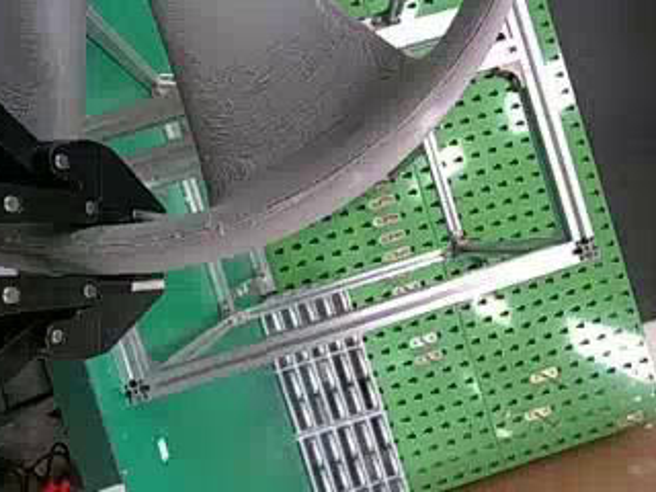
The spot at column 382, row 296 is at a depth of 48.0 in.
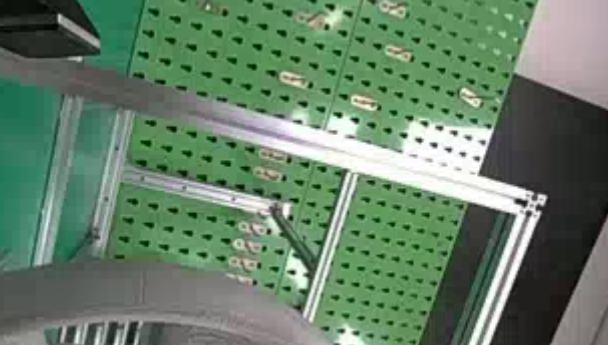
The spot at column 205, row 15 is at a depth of 41.4 in.
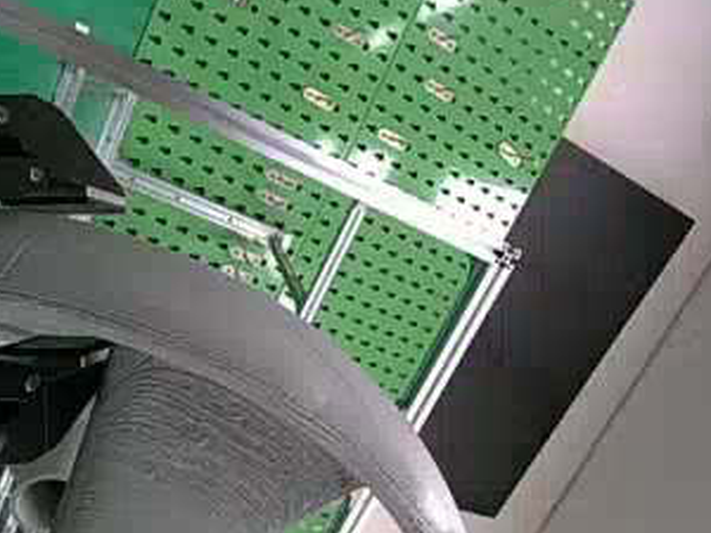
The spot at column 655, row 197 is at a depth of 62.6 in.
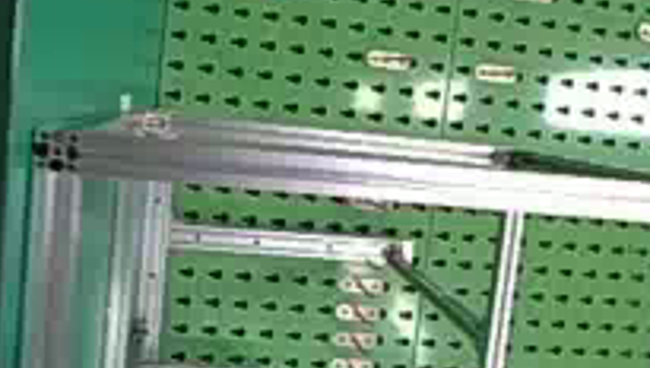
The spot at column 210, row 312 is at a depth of 46.8 in.
